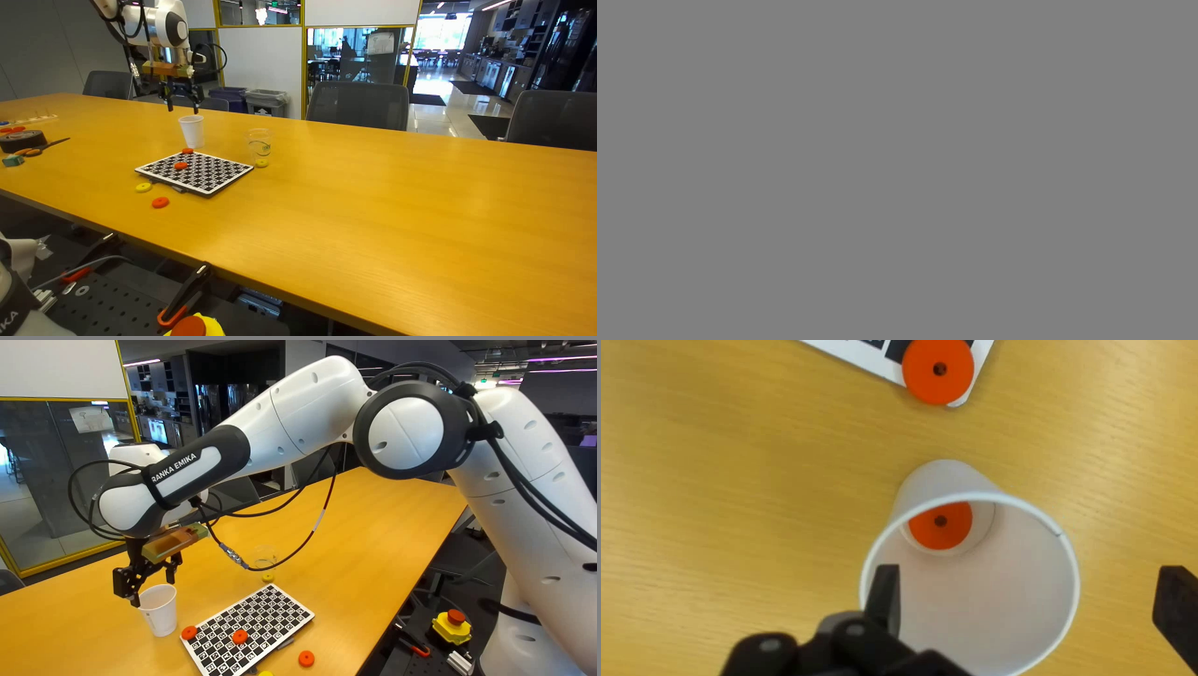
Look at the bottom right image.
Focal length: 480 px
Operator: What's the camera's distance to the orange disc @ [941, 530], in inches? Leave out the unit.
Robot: 11.2
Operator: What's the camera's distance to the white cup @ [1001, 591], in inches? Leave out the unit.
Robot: 9.5
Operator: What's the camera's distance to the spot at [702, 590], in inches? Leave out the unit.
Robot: 12.2
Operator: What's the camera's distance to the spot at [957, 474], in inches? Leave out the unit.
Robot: 8.7
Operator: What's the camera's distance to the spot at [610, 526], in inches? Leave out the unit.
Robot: 11.5
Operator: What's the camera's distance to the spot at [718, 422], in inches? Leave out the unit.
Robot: 10.7
